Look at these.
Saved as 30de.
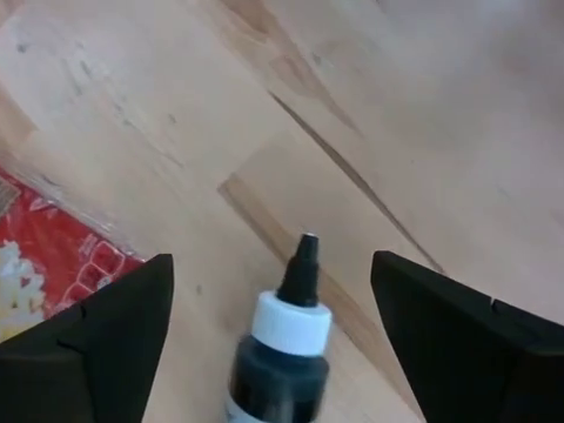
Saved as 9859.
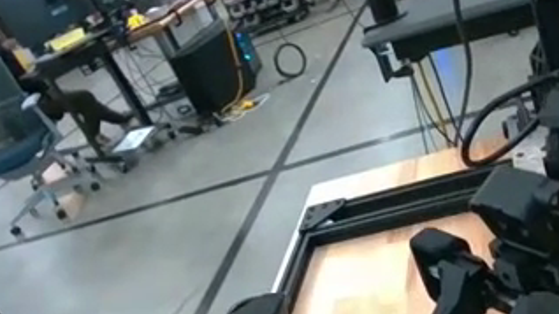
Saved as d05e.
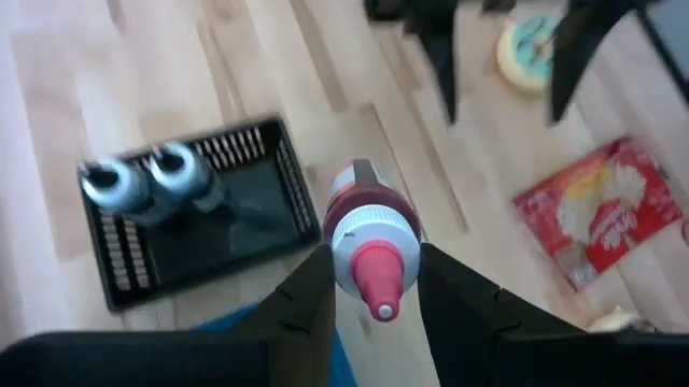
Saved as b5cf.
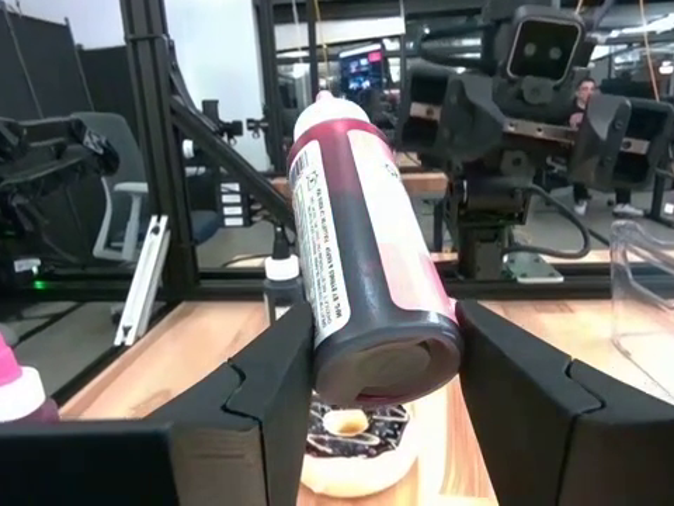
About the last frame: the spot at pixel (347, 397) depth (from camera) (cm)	9.6
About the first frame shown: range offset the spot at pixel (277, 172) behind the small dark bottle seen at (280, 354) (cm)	3.0
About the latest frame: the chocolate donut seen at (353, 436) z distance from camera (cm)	26.5
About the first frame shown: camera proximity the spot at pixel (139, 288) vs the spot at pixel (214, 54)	spot at pixel (139, 288)
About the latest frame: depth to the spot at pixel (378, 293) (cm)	8.9
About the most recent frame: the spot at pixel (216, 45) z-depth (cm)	345.7
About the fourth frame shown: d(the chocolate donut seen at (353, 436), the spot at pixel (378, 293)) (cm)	20.1
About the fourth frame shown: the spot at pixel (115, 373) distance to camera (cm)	40.5
